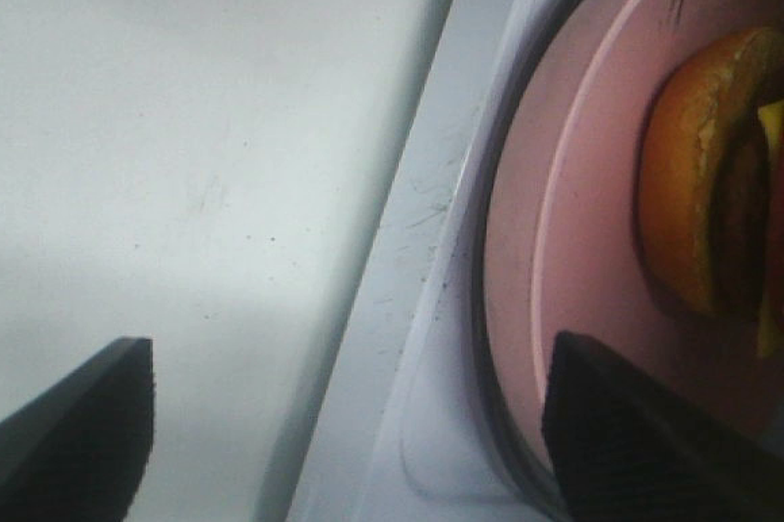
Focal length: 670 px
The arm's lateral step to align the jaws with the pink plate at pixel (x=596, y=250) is 8.8 centimeters right.
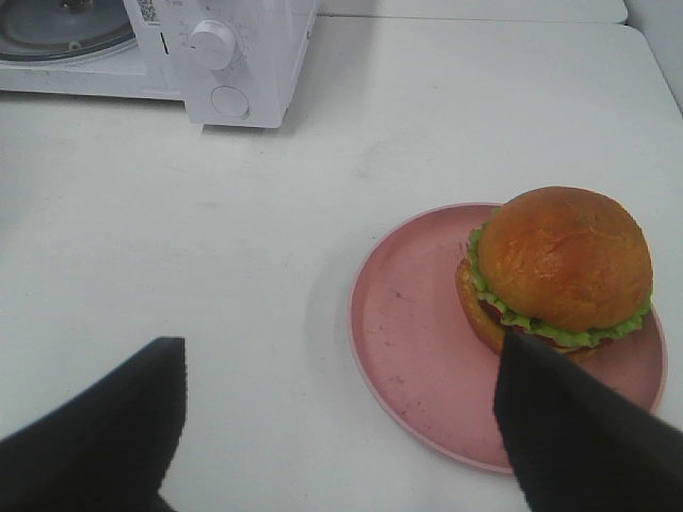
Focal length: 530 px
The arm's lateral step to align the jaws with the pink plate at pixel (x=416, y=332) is 6.0 centimeters right.
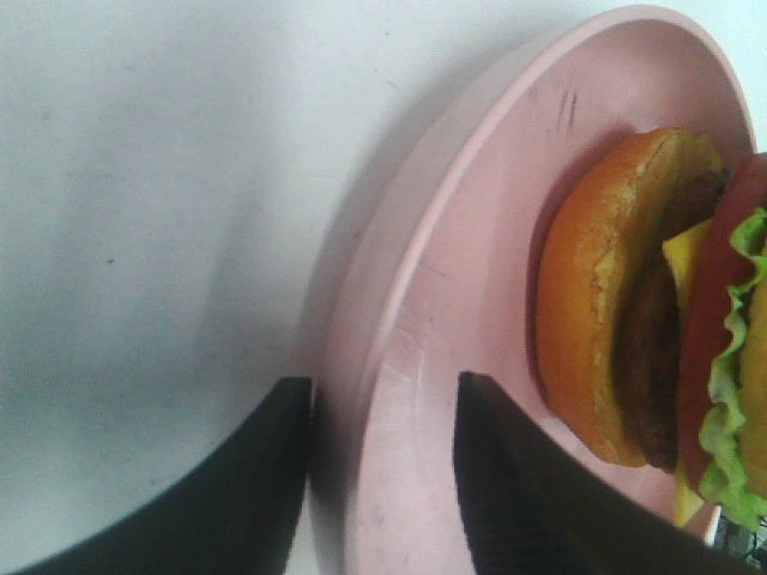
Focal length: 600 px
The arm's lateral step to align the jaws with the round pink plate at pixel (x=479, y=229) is 2.6 centimeters right.
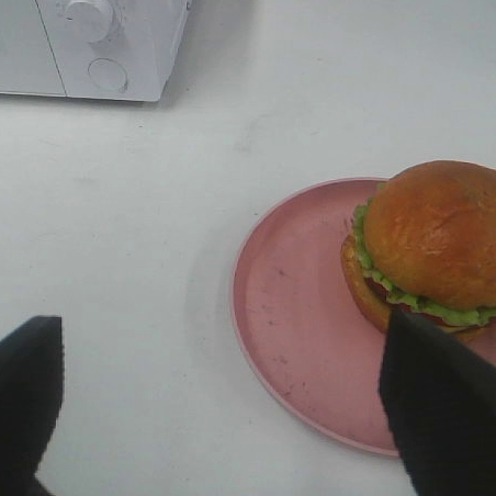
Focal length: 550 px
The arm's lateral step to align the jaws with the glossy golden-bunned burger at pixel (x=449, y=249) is 13.4 centimeters right.
